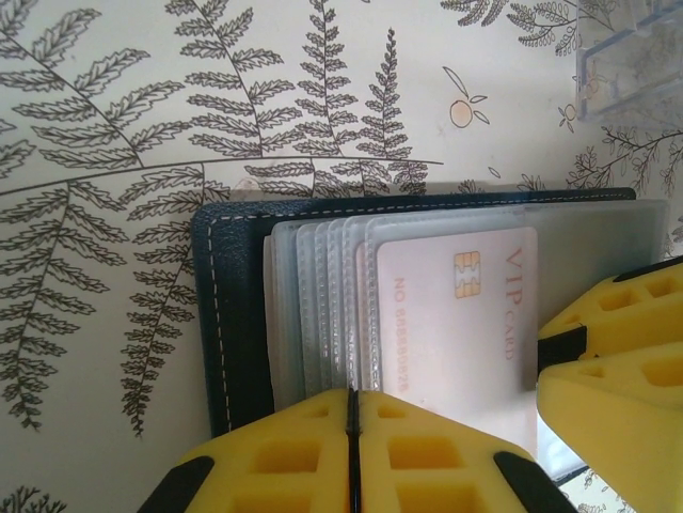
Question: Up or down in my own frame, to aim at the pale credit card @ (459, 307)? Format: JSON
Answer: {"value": "up"}

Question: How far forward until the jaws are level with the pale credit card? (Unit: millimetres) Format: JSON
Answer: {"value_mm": 18}

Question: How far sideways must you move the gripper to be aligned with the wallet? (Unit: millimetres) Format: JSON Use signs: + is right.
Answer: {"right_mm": 93}

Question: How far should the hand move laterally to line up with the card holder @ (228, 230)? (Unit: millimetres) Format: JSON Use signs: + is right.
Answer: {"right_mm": -26}

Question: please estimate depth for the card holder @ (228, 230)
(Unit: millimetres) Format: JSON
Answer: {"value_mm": 85}

